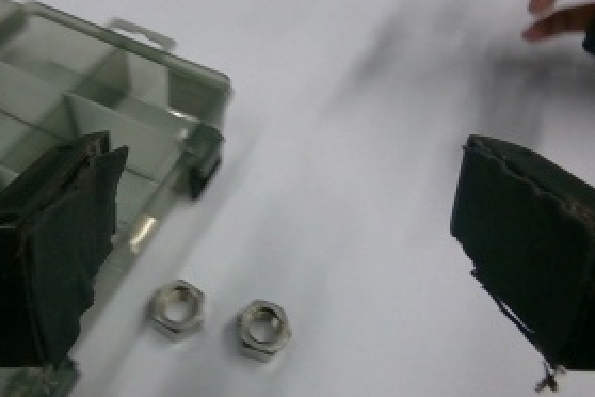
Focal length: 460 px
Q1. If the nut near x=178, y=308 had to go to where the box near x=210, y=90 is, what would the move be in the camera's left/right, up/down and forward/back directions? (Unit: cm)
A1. Right 1.1 centimetres, up 9.9 centimetres, forward 4.1 centimetres

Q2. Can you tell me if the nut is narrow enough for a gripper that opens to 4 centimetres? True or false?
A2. True

